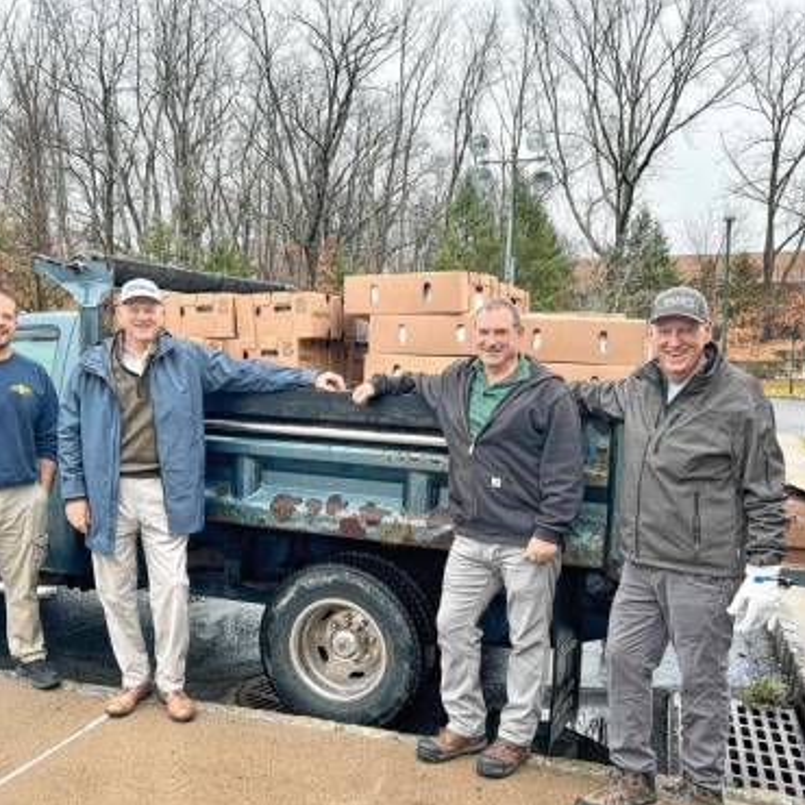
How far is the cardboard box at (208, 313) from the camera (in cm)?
533.6
